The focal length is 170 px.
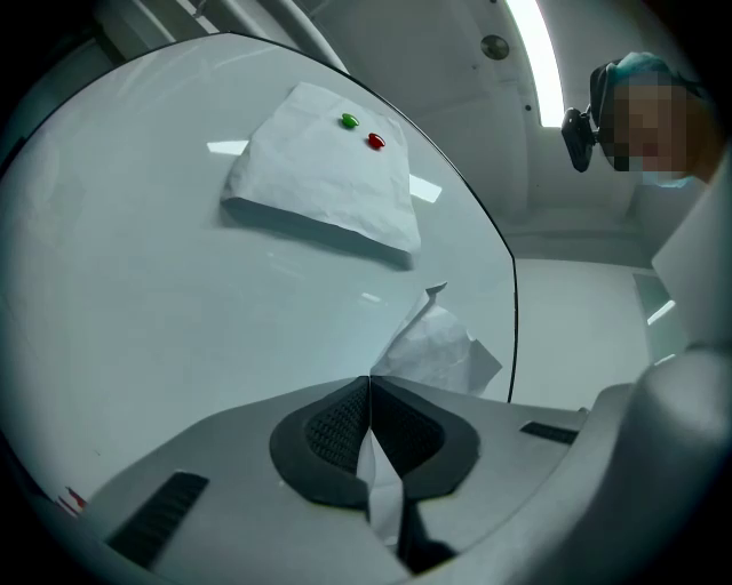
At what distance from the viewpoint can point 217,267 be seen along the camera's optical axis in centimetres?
9.9

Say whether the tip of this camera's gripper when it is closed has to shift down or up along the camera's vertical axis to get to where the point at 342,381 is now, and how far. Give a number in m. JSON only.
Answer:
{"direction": "down", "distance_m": 0.021}

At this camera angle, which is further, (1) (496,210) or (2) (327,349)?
(1) (496,210)

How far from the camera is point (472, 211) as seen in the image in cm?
36.5

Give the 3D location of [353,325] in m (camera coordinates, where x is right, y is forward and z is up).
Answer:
(-0.012, 0.148, -0.029)

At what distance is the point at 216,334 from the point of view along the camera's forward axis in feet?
0.303

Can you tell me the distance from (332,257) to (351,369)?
99mm

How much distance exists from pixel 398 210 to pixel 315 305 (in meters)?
0.152

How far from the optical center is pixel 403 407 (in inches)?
2.92

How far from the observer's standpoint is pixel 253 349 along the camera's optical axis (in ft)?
0.340

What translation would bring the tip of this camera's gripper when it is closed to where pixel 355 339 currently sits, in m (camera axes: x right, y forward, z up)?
(-0.019, 0.036, 0.011)

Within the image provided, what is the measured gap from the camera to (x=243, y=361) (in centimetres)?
9.8

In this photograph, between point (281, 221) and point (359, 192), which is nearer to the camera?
point (281, 221)

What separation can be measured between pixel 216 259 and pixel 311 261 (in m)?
0.073

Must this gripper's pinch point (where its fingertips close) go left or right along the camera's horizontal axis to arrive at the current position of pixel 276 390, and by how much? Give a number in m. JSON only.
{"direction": "left", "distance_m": 0.074}

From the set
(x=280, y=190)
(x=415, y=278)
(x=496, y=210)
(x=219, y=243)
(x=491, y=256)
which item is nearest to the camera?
(x=219, y=243)

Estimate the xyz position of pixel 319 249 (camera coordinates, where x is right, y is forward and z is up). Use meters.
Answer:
(-0.042, 0.144, 0.036)

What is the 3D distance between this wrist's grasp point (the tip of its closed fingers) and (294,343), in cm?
6.5

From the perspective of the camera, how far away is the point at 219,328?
94 mm

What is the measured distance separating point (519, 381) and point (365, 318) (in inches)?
54.99

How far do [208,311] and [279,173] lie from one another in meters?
0.128

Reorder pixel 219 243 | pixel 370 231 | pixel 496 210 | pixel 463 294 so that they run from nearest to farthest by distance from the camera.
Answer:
1. pixel 219 243
2. pixel 370 231
3. pixel 463 294
4. pixel 496 210

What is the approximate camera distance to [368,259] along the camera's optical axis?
0.554 ft

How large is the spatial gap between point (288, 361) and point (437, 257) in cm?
22.0

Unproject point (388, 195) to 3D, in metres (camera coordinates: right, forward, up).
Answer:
(0.025, 0.197, 0.119)

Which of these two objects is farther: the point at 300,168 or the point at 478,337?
the point at 478,337

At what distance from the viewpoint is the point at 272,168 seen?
4.88 inches
